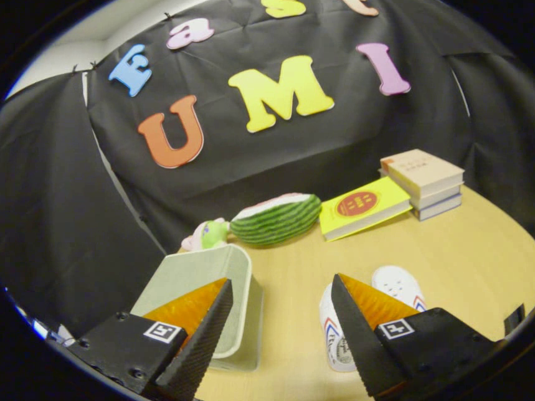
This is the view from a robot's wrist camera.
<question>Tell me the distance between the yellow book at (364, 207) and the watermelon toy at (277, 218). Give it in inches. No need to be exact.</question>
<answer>Roughly 10 inches in a straight line.</answer>
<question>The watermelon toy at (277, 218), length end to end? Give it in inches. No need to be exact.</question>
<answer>Somewhere around 11 inches.</answer>
